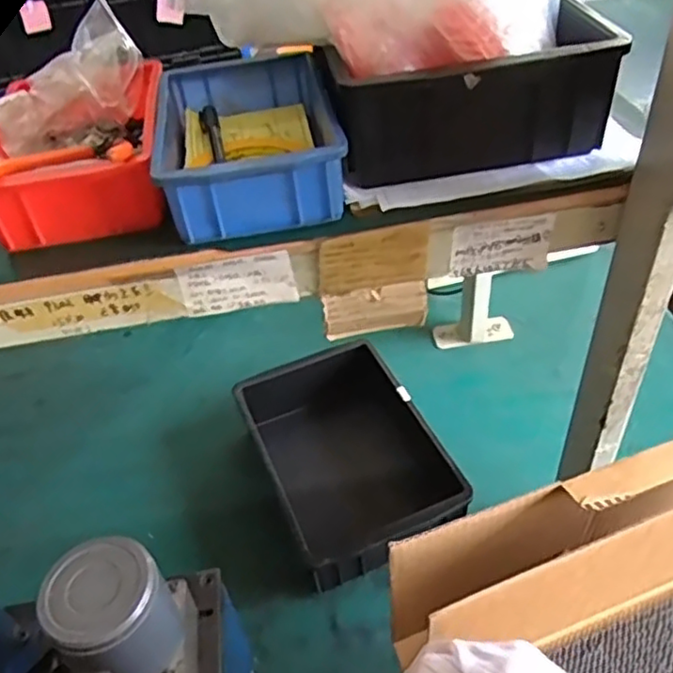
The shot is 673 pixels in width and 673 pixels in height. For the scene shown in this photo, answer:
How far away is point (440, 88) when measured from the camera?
0.44 meters

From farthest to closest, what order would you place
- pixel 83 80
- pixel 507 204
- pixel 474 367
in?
1. pixel 474 367
2. pixel 83 80
3. pixel 507 204

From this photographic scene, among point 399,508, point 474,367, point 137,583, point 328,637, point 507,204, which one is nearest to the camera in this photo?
point 137,583

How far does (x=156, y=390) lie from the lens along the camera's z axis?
3.287ft

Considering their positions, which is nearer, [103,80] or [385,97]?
[385,97]

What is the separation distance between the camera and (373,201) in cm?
48.8

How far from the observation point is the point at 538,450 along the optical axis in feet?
2.90

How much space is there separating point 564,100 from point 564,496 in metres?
0.27

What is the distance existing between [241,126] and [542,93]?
25.4 cm

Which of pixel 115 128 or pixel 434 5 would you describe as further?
pixel 115 128

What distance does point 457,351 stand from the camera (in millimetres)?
1005

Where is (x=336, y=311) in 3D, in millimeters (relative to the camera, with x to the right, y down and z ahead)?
(0, -20, 526)

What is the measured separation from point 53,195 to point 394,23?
0.26m

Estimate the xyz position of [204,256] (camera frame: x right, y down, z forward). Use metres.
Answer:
(-0.095, -0.058, 0.476)

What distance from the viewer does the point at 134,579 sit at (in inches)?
16.96

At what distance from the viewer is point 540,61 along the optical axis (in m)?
0.44

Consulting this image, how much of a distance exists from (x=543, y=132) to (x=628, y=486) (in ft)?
0.84

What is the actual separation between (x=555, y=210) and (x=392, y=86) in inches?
6.00

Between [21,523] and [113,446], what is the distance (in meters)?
0.15

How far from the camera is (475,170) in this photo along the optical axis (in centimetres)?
50.3

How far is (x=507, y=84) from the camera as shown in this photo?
444 mm

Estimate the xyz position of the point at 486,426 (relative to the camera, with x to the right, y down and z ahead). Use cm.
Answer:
(20.5, 12.3, 90.7)
